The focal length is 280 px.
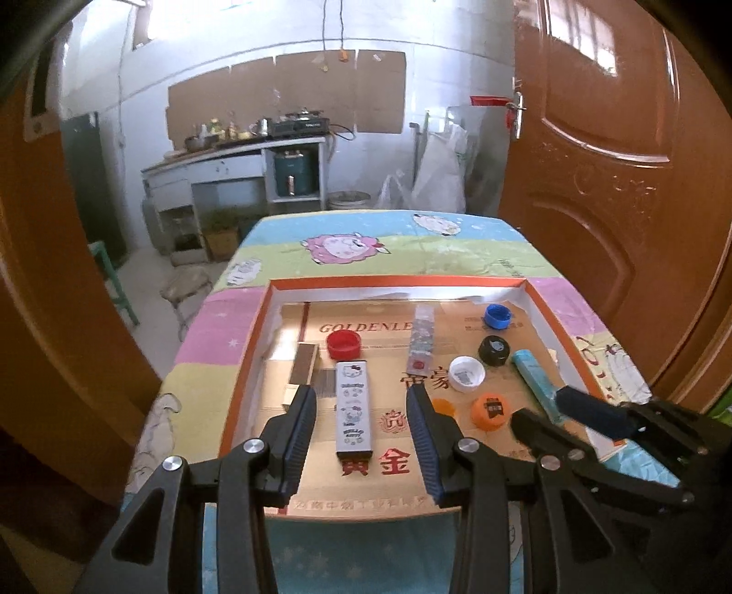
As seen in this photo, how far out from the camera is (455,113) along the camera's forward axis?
5.058ft

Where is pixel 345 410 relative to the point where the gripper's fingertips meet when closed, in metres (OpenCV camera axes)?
(-0.013, 0.029, 0.062)

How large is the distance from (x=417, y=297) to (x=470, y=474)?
0.25 metres

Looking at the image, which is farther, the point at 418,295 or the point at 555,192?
the point at 555,192

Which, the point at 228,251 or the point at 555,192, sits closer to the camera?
the point at 555,192

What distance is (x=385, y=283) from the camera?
296 millimetres

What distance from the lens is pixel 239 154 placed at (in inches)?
49.56

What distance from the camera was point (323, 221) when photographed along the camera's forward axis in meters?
0.50

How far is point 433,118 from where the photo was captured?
1.59 meters

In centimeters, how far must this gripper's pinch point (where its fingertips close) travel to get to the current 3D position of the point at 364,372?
8.5

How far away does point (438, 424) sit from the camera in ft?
0.29

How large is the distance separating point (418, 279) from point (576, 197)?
24.66 inches

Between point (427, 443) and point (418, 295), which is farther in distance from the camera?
point (418, 295)

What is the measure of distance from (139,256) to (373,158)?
2139 mm

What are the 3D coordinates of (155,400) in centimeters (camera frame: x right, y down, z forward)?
(-19.0, 7.4, 19.7)

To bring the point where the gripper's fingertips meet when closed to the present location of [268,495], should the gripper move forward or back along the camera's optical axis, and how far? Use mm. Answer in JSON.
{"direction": "back", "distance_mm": 67}

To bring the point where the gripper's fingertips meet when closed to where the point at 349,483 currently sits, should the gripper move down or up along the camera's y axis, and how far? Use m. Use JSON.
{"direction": "down", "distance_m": 0.073}

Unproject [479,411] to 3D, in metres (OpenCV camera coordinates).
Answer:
(0.086, 0.068, 0.189)

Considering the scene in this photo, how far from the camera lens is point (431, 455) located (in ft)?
0.26

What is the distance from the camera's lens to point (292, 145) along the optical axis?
134.6 cm

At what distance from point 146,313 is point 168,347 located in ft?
1.39

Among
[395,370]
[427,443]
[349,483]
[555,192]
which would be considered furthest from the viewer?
[555,192]

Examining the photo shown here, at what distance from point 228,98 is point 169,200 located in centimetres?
86.1

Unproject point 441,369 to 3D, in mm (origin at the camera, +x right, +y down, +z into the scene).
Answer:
(66, 43, 232)

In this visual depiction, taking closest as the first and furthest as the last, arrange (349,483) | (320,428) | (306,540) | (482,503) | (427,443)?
1. (482,503)
2. (427,443)
3. (306,540)
4. (349,483)
5. (320,428)

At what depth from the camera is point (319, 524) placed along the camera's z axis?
14.1cm

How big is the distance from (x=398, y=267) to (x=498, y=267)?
0.16 m
